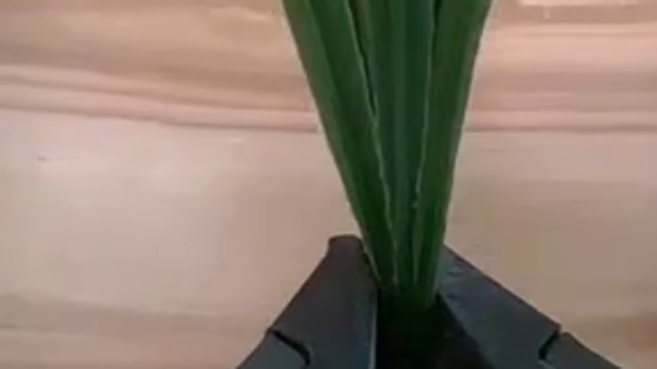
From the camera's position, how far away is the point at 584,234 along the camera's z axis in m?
0.188

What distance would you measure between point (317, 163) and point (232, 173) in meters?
0.023

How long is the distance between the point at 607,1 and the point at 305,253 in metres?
0.099

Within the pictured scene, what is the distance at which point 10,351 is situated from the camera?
8.21 inches

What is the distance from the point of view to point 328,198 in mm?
194

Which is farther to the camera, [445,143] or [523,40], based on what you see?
[523,40]

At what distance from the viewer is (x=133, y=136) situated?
198 millimetres

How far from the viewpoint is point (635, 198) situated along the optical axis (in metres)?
0.185

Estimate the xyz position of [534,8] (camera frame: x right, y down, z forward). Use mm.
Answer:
(52, -44, 183)

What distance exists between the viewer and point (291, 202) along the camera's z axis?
0.195 m

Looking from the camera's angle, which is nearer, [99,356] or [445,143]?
[445,143]

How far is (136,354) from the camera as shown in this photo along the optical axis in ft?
0.670

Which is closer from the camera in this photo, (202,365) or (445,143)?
(445,143)

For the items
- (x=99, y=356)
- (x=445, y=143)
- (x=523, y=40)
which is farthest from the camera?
(x=99, y=356)

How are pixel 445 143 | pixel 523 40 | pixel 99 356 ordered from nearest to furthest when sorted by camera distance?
pixel 445 143, pixel 523 40, pixel 99 356

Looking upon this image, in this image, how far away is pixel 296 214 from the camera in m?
0.195

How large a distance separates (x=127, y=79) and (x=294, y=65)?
0.045 m

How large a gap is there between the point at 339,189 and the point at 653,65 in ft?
0.276

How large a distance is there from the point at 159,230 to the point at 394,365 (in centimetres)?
11.6

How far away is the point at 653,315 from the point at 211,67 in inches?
5.08

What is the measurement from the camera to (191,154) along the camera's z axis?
197mm

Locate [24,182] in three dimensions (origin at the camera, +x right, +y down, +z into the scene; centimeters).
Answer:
(-8.3, -0.1, 20.3)

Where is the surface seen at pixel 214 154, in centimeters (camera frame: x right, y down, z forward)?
(-3.0, -0.8, 19.6)
